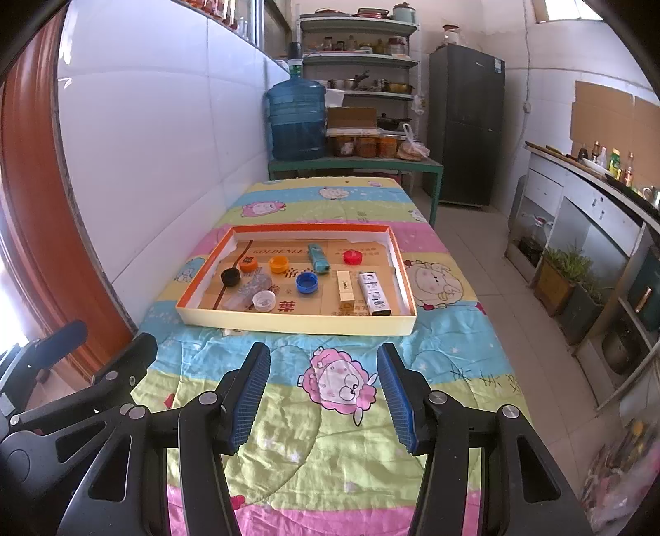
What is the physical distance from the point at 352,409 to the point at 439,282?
24.2 centimetres

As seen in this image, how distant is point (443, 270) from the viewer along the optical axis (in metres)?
0.390

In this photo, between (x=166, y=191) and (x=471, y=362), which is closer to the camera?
(x=471, y=362)

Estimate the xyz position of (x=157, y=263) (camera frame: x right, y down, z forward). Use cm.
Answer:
(-28.6, -3.1, 36.5)

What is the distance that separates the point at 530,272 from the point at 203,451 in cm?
160.3

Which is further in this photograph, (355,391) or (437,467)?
(355,391)

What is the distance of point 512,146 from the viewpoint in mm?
1539

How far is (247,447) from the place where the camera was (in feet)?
0.619

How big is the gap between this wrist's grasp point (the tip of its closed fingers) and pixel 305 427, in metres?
0.126

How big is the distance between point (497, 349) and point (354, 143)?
1081 millimetres

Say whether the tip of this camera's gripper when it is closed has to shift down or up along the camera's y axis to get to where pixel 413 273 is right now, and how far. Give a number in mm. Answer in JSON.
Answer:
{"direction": "up", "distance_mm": 49}

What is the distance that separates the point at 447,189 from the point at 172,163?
210.2 centimetres

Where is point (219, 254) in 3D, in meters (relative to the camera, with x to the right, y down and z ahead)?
(-0.183, -0.047, 0.411)

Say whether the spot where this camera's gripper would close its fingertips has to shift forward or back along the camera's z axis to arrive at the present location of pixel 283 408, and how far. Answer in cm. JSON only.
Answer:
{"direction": "forward", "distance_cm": 9.3}

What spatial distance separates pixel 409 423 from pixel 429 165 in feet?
3.898

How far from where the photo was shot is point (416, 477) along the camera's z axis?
16.0cm

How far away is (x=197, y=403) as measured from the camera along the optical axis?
2.76 inches

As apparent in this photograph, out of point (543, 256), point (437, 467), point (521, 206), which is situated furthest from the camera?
point (521, 206)

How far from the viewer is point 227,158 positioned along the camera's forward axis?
2.057 ft

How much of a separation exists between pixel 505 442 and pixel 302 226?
1.458 feet

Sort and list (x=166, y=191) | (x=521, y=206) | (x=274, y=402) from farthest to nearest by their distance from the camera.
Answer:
(x=521, y=206)
(x=166, y=191)
(x=274, y=402)

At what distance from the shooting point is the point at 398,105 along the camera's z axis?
6.026ft

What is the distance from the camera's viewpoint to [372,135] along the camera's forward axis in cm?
102.1

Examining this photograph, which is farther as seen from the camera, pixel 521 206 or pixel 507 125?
pixel 507 125

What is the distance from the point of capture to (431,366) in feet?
0.830

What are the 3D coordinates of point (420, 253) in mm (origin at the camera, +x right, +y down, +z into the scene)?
(170, -50, 432)

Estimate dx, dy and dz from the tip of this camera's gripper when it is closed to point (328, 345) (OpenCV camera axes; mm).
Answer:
(2, 35, 153)
